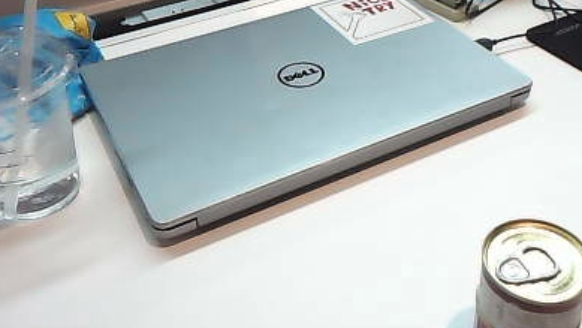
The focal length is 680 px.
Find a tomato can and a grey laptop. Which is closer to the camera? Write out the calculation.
Tomato can: at (536, 265), depth ≈ 33.8 cm
Grey laptop: at (228, 120), depth ≈ 52.1 cm
Comparison: 33.8 < 52.1
Answer: tomato can
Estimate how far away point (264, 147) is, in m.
0.494
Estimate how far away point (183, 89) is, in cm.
55.8
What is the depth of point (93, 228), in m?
0.461
